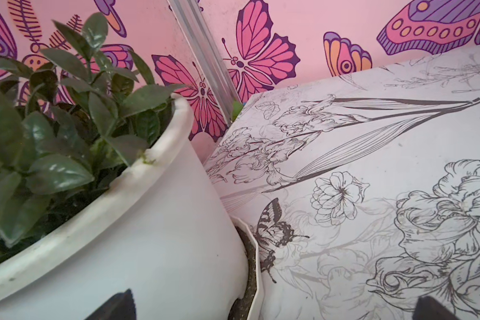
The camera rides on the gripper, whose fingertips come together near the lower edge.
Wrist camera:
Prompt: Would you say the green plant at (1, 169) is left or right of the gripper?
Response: Left.

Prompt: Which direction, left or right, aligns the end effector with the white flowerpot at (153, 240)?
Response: Left.

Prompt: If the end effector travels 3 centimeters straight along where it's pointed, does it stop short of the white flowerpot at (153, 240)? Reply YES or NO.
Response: YES.

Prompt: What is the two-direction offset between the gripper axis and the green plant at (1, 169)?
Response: Left: 9.5 centimeters, up: 3.7 centimeters.

